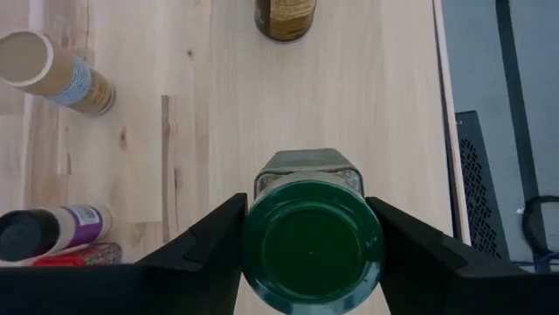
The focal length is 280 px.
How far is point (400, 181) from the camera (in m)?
0.23
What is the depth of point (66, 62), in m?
0.28
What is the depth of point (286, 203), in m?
0.08
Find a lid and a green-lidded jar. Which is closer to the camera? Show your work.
Lid: pixel (30, 231), depth ≈ 24.8 cm
Green-lidded jar: pixel (313, 241), depth ≈ 8.2 cm
Depths: 8.2 < 24.8
Closer to the camera: green-lidded jar
